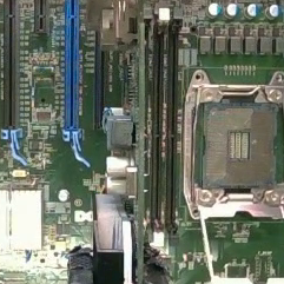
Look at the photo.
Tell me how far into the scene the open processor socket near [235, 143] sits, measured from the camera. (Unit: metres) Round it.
0.33 m

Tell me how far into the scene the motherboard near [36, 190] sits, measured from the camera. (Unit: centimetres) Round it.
32 cm

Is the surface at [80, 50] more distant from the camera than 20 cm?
Yes

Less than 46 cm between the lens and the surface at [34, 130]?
Yes

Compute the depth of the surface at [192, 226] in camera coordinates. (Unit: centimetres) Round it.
33 cm

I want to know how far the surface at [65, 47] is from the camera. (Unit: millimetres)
310 mm

